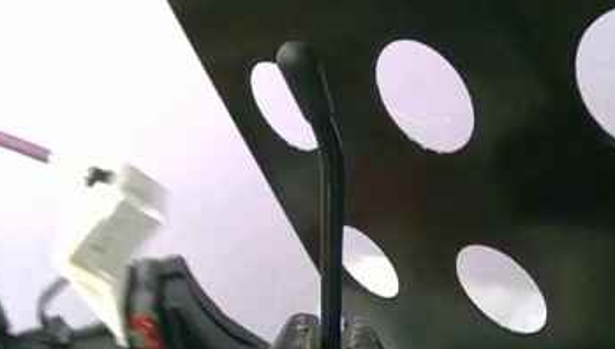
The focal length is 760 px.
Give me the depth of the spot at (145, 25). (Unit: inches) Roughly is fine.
26 inches.
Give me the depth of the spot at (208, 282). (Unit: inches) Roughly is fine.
29 inches.
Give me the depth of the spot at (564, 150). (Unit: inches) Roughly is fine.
5 inches.
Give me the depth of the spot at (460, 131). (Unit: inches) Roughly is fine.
5 inches.
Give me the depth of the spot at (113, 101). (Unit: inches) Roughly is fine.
26 inches.
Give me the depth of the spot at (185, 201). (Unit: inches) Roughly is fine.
28 inches.
